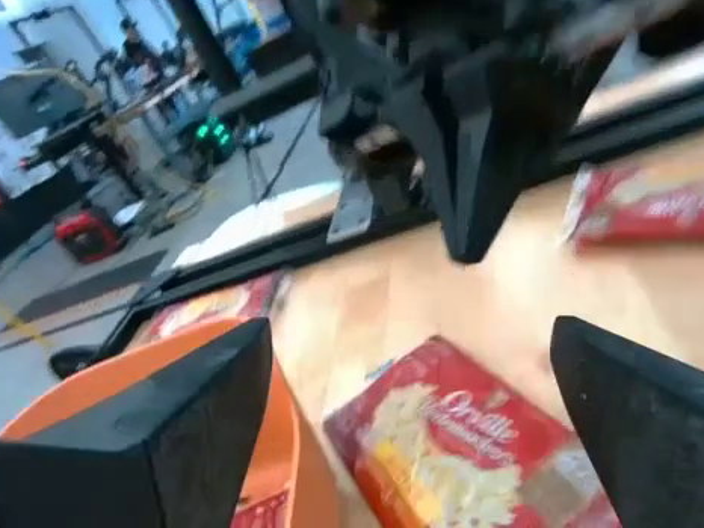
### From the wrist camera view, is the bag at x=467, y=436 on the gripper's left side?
No.

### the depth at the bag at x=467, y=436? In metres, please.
Roughly 0.285 metres.

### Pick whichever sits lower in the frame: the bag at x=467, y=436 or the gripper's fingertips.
The bag at x=467, y=436.

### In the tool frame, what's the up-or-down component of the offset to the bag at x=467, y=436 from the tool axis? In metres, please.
Down 0.138 metres.

